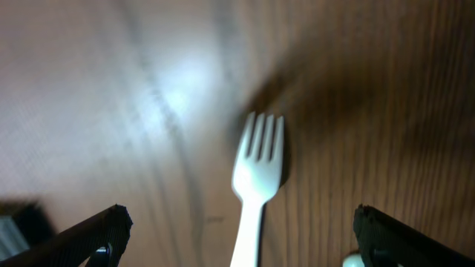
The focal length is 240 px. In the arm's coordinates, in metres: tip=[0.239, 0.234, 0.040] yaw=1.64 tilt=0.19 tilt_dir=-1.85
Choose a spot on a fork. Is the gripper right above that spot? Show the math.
Fork: pixel (257, 165)
Spot straight below the gripper: (251, 166)
Error right in the image ≈ 0.003 m
Error up in the image ≈ 0.001 m
Image right, in the arm's axes = (cos(yaw), sin(yaw)) = (cos(1.64), sin(1.64)) = (-0.069, 0.998)
Image up, in the arm's axes = (-sin(yaw), cos(yaw)) = (-0.998, -0.069)
Move = error right × image right + error up × image up = 0.003 × (-0.069, 0.998) + 0.001 × (-0.998, -0.069) = (-0.001, 0.003) m
New position = tip + move = (0.239, 0.234) + (-0.001, 0.003) = (0.238, 0.237) m
Distance to move = √((-0.001)² + 0.003²) = 0.003 m
Lined up (within 0.02 m)? 0.003 < 0.02, so yes
